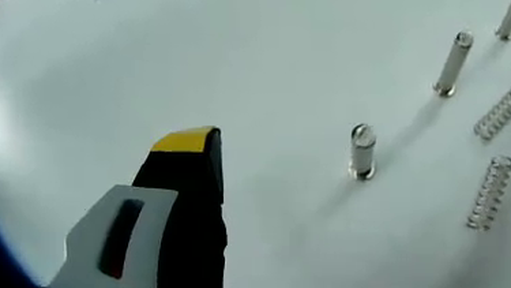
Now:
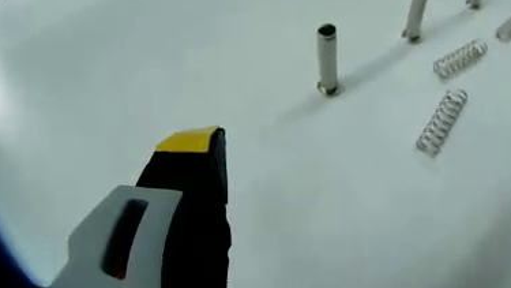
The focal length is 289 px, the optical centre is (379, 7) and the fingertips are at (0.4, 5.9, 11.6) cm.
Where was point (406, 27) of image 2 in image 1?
[439, 81]
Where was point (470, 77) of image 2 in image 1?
out of view
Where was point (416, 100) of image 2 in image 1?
[459, 171]
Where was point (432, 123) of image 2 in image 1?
[479, 197]
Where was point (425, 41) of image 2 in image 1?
[458, 92]
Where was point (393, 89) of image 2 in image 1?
[429, 158]
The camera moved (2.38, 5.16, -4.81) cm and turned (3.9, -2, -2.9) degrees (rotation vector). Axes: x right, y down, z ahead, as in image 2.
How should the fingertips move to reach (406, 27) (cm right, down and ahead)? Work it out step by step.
In image 1: (439, 81)
Lens distortion: small
Without the rotation = (439, 81) rotated by (-3.9, 2, 2.9) degrees = (447, 106)
Shift in y = 106 − 27 = 79 px
Pixels from centre = 106 − 7 = 99 px
Depth = (focal length × move down − pixels from centre × move ahead) ÷ shift = (289 × 5.16 − 99 × (-4.81)) ÷ 79 = (1491.24 − (-476.19)) ÷ 79 = 1967.43 ÷ 79 = 24.9 cm
Right of the camera = (x − centre x) × depth ÷ focal length = (406 − 379) × 24.9 ÷ 289 = 2.3 cm
Down from the camera = (y − centre y) × depth ÷ focal length = (27 − 7) × 24.9 ÷ 289 = 1.7 cm
Offset = (right, down, depth) − fingertips = (2.3, 1.7, 24.9) − (0.4, 5.9, 11.6) = (1.9, -4.2, 13.3) cm
Would closing now pinch that exact spot? no
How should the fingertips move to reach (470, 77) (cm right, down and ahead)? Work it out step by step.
In image 1: out of view, so can't triangulate
Estimated depth ≈ 22.1 cm
Right of the camera ≈ 7.4 cm
Down from the camera ≈ 5.6 cm
Offset = (right, down, depth) − fingertips = (7.4, 5.6, 22.1) − (0.4, 5.9, 11.6) = (7.0, -0.3, 10.5) cm
Would closing now pinch that exact spot? no
